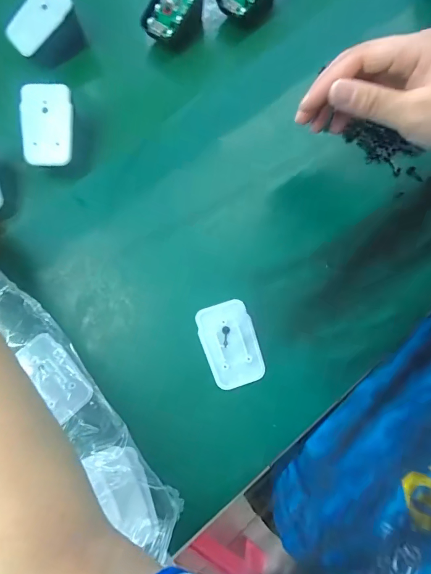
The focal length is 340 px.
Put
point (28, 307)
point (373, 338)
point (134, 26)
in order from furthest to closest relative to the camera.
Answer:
1. point (134, 26)
2. point (373, 338)
3. point (28, 307)

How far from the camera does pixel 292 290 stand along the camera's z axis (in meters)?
0.341

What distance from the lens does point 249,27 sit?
1.202 feet

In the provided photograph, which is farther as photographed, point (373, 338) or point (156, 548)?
point (373, 338)

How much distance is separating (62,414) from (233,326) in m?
0.153

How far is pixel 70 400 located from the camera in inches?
10.78

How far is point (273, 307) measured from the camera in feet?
1.128

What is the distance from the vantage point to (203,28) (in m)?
0.362

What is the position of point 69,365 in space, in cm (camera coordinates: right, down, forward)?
(-12.0, 6.5, 28.2)

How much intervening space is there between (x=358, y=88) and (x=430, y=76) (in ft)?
0.138

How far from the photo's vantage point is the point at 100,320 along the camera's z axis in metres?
0.295

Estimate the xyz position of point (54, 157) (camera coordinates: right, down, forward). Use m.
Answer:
(-0.145, -0.117, 0.310)

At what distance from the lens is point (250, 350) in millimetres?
289

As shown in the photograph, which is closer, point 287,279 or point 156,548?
point 156,548

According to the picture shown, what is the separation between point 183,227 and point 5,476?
0.233 metres

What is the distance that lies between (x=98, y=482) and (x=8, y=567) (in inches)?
4.25

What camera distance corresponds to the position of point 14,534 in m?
0.151

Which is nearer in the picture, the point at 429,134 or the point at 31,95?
the point at 429,134

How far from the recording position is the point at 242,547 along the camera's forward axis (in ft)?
2.704

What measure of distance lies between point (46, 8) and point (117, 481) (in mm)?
425

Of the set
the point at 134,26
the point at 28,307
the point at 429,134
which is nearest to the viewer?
the point at 429,134

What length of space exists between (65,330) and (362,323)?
268mm

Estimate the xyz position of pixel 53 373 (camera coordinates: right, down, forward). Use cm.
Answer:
(-13.2, 7.0, 27.9)
